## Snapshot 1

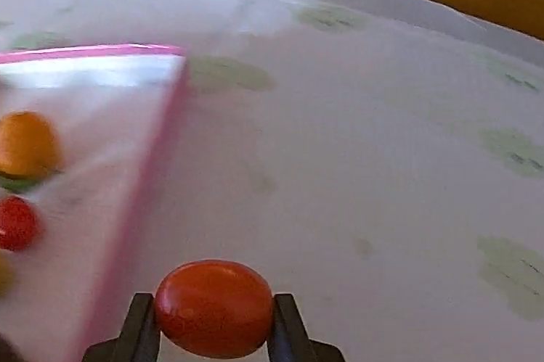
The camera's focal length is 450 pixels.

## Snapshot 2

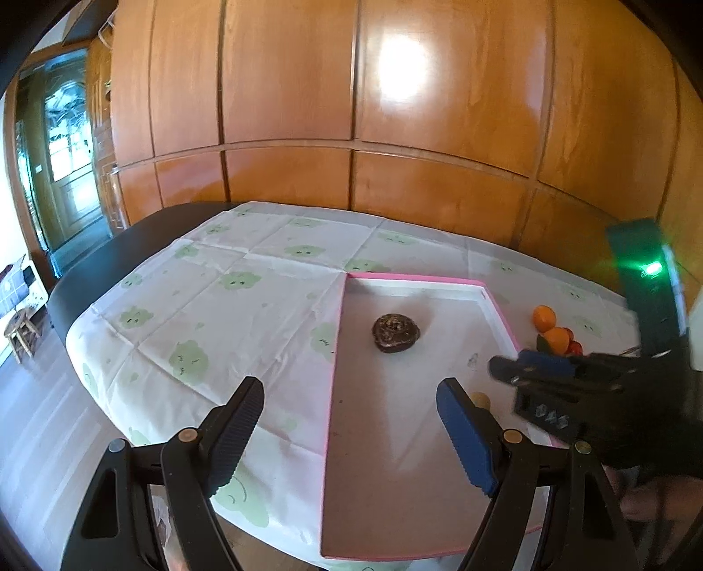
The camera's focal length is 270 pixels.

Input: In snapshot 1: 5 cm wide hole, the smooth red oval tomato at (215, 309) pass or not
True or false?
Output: True
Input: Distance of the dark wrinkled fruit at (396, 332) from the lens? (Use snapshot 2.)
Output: About 26.3 cm
